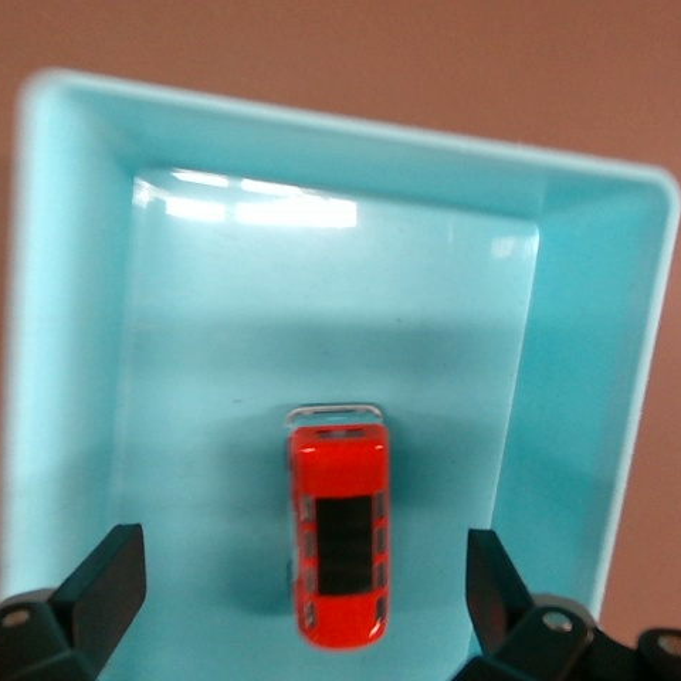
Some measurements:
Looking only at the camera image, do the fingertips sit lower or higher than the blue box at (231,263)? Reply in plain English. In the camera image, the fingertips appear lower than the blue box at (231,263).
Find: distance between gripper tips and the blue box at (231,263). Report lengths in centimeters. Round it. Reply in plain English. Around 17 centimeters, I'd say.
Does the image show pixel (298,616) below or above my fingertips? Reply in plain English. Pixel (298,616) appears below the fingertips in the image.
